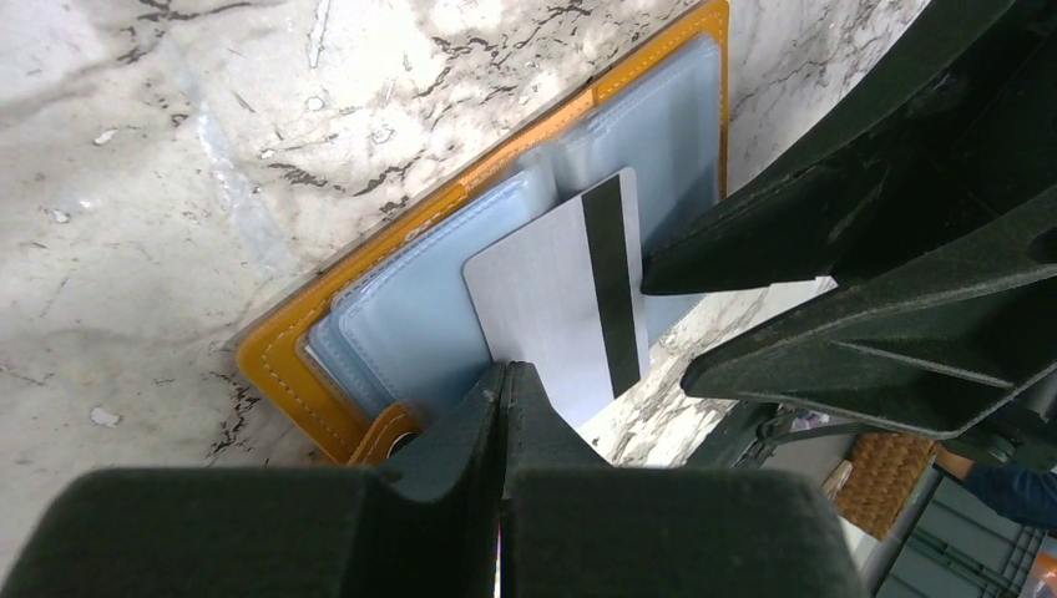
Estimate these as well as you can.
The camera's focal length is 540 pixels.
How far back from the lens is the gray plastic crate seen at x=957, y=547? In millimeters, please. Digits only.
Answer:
2070
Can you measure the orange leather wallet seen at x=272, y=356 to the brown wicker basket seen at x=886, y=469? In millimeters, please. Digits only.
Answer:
880
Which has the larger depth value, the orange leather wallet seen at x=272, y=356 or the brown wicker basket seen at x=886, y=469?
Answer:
brown wicker basket
